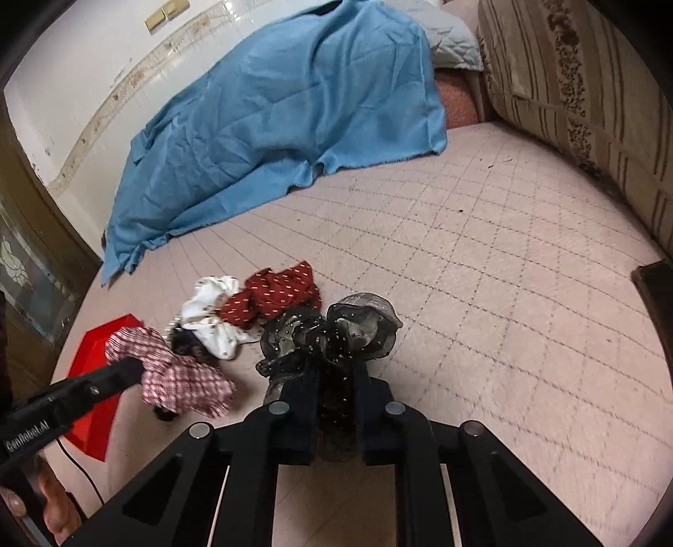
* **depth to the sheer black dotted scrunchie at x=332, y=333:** 4.6 inches
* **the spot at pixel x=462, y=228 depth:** 9.0 inches
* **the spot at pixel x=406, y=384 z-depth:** 6.3 inches
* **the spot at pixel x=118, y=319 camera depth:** 12.6 inches
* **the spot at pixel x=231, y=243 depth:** 15.1 inches
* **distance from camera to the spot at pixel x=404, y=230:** 10.1 inches
